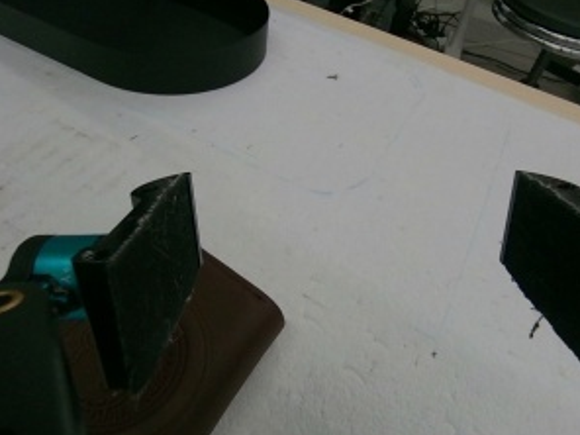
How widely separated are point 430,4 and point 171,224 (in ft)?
6.980

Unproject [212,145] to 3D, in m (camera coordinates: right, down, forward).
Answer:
(-0.048, -0.044, 0.268)

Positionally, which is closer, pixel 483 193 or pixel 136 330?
pixel 136 330

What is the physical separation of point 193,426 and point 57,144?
7.46 inches

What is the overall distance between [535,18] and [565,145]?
2.119 feet

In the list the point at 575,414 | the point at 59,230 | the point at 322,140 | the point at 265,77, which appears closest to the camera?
the point at 575,414

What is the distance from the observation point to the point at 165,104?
292 mm

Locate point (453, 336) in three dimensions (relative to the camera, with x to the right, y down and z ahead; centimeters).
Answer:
(7.8, 5.6, 19.6)

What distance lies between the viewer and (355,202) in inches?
9.79

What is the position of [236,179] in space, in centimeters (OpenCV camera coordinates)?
(-3.1, -2.2, 25.1)

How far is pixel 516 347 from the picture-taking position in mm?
194

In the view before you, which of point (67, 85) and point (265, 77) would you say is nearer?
point (67, 85)

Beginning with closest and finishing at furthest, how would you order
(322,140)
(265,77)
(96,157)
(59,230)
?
1. (59,230)
2. (96,157)
3. (322,140)
4. (265,77)

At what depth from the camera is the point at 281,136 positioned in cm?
28.2

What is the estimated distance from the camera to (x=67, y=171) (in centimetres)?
24.1

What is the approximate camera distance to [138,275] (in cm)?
8.2

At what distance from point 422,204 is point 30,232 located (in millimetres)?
209

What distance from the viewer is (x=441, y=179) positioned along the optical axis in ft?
0.889

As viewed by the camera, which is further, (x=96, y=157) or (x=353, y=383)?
(x=96, y=157)

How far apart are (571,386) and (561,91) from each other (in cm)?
176.5

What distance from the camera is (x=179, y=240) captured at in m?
0.101

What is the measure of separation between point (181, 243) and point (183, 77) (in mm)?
220

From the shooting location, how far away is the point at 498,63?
1.697 metres
